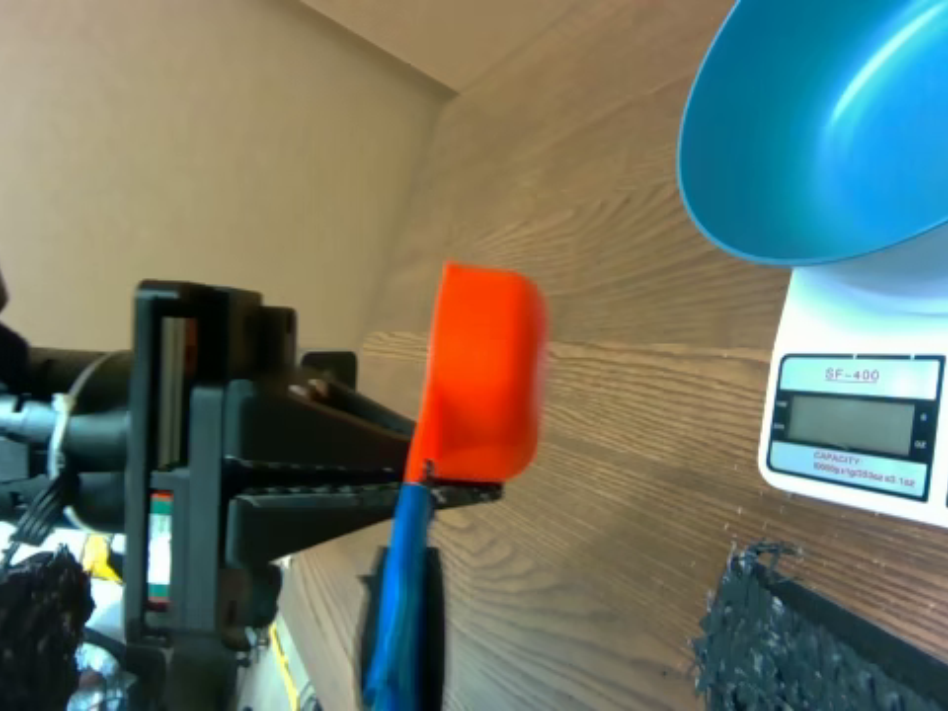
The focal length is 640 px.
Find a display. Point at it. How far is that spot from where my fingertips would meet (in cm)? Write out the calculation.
Where the fingertips would meet: pixel (404, 587), depth ≈ 9.5 cm
Display: pixel (848, 423), depth ≈ 26.9 cm
Forward = object depth - fingertip depth = 26.9 - 9.5 = 17.4 cm
Right of the fingertips ≈ 18.7 cm
Down from the fingertips ≈ -0.5 cm
Total distance = sqrt(forward^2 + right^2 + down^2) = sqrt(17.4^2 + 18.7^2 + (-0.5)^2) = 25.5 cm
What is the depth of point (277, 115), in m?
0.927
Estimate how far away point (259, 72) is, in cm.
91.5
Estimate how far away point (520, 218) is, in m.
0.640
